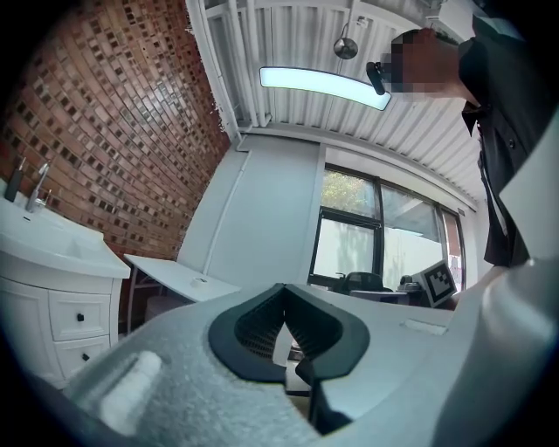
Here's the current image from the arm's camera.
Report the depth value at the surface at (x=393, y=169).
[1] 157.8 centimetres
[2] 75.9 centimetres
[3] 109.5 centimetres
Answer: [1] 157.8 centimetres
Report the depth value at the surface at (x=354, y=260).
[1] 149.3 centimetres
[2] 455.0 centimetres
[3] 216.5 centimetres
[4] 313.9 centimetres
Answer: [1] 149.3 centimetres
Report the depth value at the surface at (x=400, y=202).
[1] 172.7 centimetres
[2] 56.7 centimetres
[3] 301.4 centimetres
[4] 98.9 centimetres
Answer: [1] 172.7 centimetres
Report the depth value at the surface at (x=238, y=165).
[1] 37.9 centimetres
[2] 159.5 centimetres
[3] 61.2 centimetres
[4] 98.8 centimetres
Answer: [2] 159.5 centimetres
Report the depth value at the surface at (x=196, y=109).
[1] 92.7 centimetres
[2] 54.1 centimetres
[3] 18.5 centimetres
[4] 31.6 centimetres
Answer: [1] 92.7 centimetres
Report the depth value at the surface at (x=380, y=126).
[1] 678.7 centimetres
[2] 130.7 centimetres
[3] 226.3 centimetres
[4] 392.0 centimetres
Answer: [2] 130.7 centimetres
